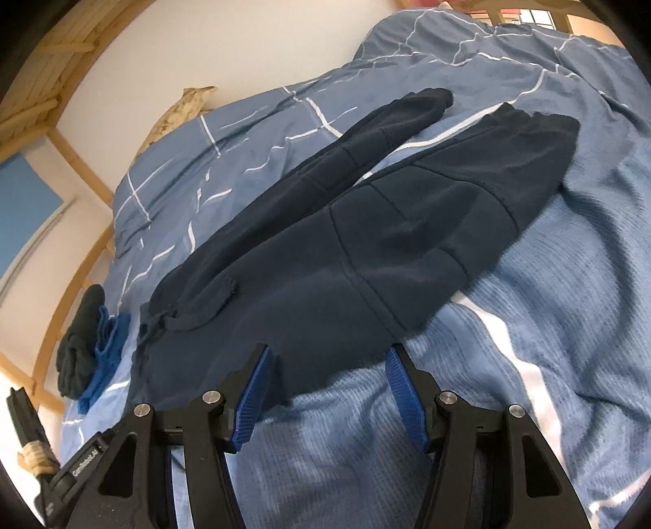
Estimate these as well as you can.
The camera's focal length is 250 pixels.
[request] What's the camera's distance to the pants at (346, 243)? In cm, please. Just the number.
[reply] 14.9
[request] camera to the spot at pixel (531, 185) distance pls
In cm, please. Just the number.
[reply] 9.8
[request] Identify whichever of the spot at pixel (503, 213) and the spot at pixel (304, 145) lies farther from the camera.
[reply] spot at pixel (304, 145)
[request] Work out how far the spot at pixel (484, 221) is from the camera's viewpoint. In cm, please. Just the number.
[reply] 10.7
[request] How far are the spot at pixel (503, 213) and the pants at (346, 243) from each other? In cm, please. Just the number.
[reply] 9.3
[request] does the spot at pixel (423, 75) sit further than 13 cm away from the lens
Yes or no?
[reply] yes
